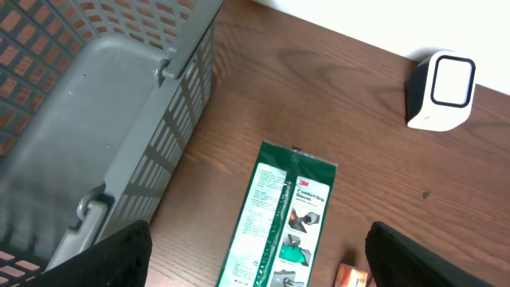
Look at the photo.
- What move in the gripper's own frame would carry the fingertips to the green packet located at (272,253)? I need it in cm. Reply in plain English.
- Seen from the gripper's frame, the fingertips reach the green packet located at (272,253) by moving 2.4 cm right, 26.0 cm down and 21.6 cm forward.
